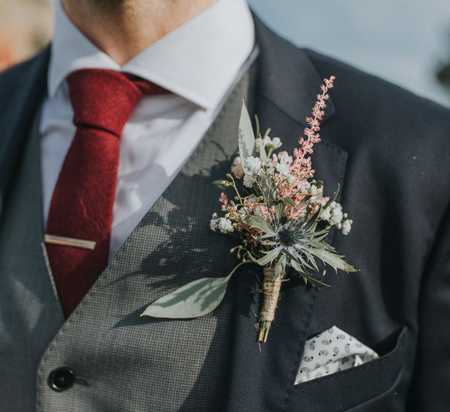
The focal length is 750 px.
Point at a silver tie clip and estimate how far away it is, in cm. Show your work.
Location: (69, 242)
Edges: (44, 238), (95, 246)
Apparent size = √((95 - 44)² + (246 - 238)²) = 52 px
Actual size ≈ 3.4 cm
Depth = focal length × actual size / apparent size = 750 × 3.4 / 52 = 49.0 cm
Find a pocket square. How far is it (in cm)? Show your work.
Location: (331, 354)
Edges: (300, 364), (364, 344)
Apparent size = √((364 - 300)² + (364 - 344)²) = 67 px
Actual size ≈ 4.1 cm
Depth = focal length × actual size / apparent size = 750 × 4.1 / 67 = 45.9 cm
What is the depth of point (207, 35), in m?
0.511
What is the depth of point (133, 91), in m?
0.513
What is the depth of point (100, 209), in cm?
48.7
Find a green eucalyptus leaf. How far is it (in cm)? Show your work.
Location: (190, 299)
Edges: (141, 315), (227, 284)
Apparent size = √((227 - 141)² + (315 - 284)²) = 91 px
Actual size ≈ 5.5 cm
Depth = focal length × actual size / apparent size = 750 × 5.5 / 91 = 45.3 cm
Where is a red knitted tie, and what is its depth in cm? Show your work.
Location: (91, 178)
Edges: (65, 313), (111, 70)
Apparent size = √((111 - 65)² + (313 - 70)²) = 247 px
Actual size ≈ 16.5 cm
Depth = focal length × actual size / apparent size = 750 × 16.5 / 247 = 50.1 cm
